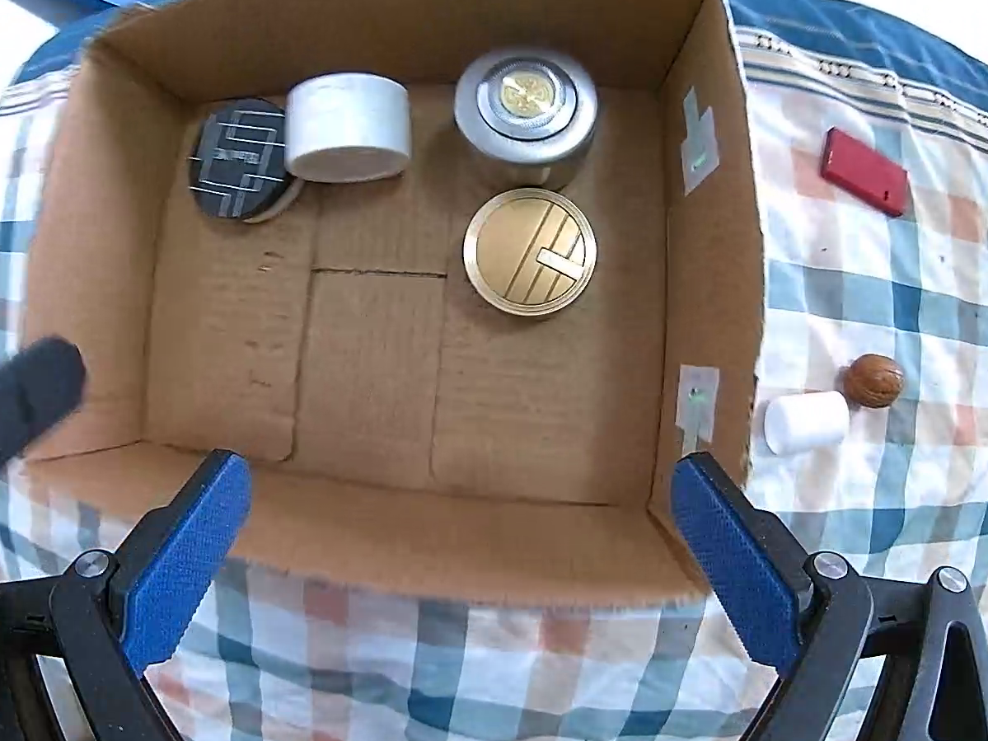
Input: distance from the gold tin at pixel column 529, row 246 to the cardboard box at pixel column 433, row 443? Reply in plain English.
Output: I get 114 mm.
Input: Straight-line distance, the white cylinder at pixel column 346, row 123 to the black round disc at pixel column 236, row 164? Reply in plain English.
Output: My estimate is 82 mm.
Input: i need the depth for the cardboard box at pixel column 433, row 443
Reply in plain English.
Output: Its depth is about 263 mm.
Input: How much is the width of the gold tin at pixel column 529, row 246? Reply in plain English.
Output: Just about 63 mm.
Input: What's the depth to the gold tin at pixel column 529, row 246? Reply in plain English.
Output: Somewhere near 235 mm.
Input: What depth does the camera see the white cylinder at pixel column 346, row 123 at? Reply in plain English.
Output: Maybe 223 mm.
